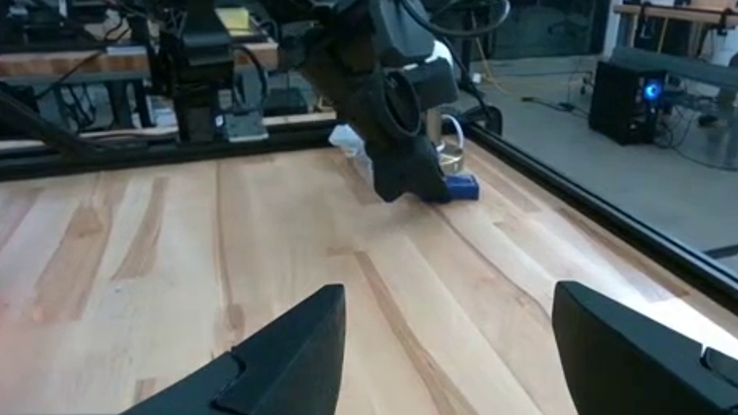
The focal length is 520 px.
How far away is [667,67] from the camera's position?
2.969m

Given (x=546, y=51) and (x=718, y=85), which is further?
(x=546, y=51)

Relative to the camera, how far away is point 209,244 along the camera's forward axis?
489mm

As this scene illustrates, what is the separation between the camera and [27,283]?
1.430 feet

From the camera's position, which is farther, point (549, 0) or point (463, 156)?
point (549, 0)

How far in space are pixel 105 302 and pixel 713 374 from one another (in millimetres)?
423

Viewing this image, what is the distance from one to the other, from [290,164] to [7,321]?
1.165 feet

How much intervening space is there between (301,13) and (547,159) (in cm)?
279.8

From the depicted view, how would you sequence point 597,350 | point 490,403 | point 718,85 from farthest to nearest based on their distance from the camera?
1. point 718,85
2. point 490,403
3. point 597,350

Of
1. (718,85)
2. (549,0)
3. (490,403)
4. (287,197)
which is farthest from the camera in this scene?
(549,0)

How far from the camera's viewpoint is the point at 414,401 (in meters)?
0.299

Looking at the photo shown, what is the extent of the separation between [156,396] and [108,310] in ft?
1.222

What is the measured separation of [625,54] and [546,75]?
1307 millimetres

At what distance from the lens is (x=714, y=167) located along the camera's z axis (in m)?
2.841

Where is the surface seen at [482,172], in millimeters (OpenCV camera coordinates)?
(140, -43, 634)

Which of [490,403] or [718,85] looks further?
[718,85]

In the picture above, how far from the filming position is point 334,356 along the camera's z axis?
96mm

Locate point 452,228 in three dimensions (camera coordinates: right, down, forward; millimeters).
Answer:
(81, 20, 500)

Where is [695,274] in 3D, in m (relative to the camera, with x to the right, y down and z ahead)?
(0.263, 0.054, 0.395)

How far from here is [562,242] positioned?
466 millimetres

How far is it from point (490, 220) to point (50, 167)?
52.9 cm

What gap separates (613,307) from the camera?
0.086 metres

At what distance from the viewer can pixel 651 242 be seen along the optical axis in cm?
43.9
